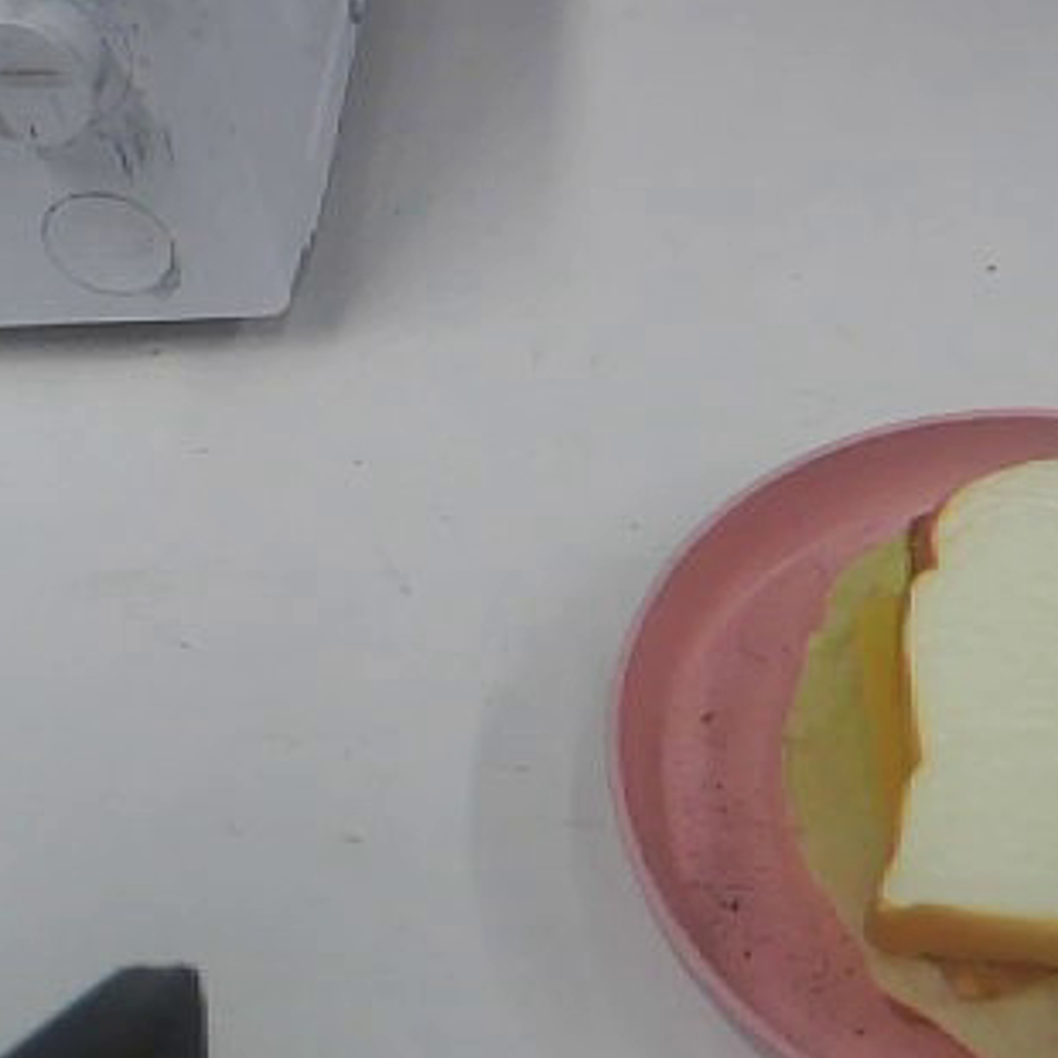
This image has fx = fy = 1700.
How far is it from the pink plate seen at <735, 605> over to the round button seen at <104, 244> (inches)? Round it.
About 8 in.

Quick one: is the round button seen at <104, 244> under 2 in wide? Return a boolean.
True

